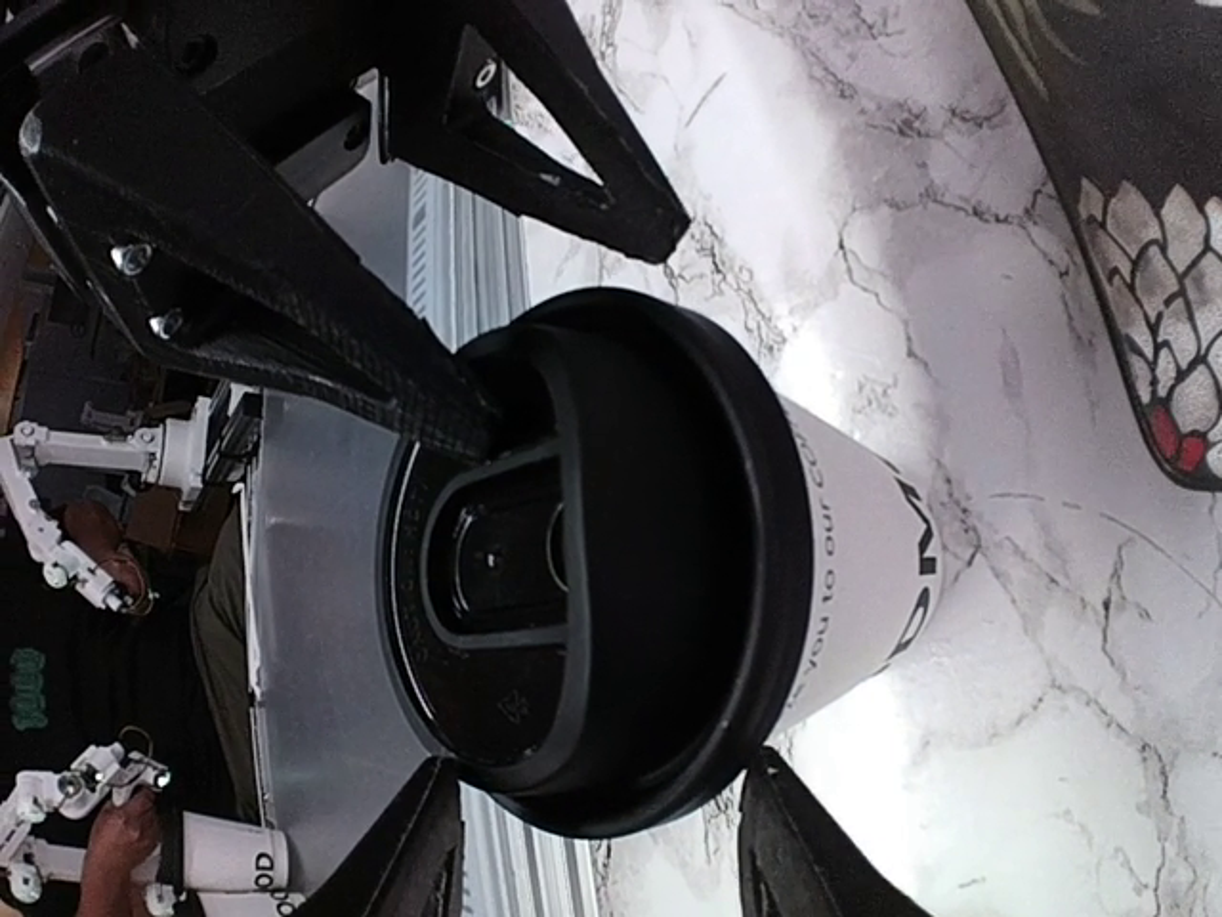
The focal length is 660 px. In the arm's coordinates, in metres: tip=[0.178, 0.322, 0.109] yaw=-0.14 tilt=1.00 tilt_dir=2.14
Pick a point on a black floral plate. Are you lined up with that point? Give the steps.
Black floral plate: at (1114, 77)
Where the gripper would land if lowered straight down: (602, 788)
Error right in the picture ~ 0.106 m
Error up in the picture ~ 0.150 m
Picture right, in the arm's axes = (cos(yaw), sin(yaw)) = (cos(-0.14), sin(-0.14)) = (0.990, -0.140)
Picture up, in the arm's axes = (-sin(yaw), cos(yaw)) = (0.140, 0.990)
Move = error right * picture right + error up * picture up = 0.106 * (0.990, -0.140) + 0.150 * (0.140, 0.990) = (0.126, 0.134) m
New position = tip + move = (0.178, 0.322) + (0.126, 0.134) = (0.304, 0.456) m
Distance to move = sqrt(0.126**2 + 0.134**2) = 0.184 m
Lined up (within 0.02 m)? 0.184 >= 0.02, so no
